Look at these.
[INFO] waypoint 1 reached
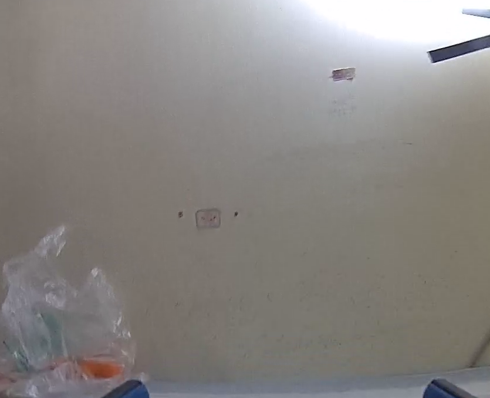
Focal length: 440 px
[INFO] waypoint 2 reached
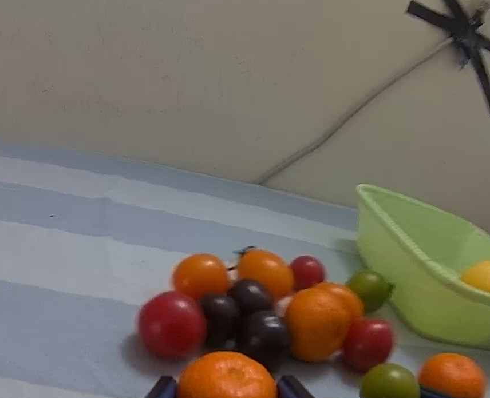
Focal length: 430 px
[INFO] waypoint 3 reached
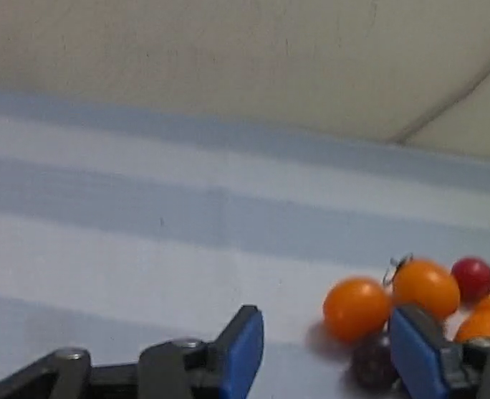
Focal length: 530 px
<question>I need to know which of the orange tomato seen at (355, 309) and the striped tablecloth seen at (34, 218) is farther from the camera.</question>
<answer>The striped tablecloth is more distant.</answer>
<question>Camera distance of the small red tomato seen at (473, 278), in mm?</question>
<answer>Close to 270 mm.</answer>
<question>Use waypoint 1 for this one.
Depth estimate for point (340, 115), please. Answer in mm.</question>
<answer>It's about 564 mm away.</answer>
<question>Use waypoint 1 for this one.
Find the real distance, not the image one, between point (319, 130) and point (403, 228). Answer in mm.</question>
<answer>168 mm</answer>
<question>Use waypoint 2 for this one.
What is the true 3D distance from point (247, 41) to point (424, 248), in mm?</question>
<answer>Around 280 mm.</answer>
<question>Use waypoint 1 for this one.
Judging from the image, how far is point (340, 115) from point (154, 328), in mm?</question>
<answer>Somewhere around 389 mm.</answer>
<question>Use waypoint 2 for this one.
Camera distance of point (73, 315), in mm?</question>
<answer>About 191 mm from the camera.</answer>
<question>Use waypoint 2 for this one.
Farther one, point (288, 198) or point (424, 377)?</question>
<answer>Point (288, 198) sits farther back.</answer>
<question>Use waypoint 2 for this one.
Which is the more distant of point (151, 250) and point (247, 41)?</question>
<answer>Point (247, 41) lies farther out.</answer>
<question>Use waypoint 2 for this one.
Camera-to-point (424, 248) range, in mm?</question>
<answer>420 mm, roughly.</answer>
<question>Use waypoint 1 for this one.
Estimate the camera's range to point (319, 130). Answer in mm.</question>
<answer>Its depth is about 569 mm.</answer>
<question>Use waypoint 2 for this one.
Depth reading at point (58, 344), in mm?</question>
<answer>Close to 170 mm.</answer>
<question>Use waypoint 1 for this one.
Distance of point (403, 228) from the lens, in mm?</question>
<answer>527 mm or so.</answer>
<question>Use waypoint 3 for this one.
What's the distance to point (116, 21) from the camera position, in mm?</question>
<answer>Close to 407 mm.</answer>
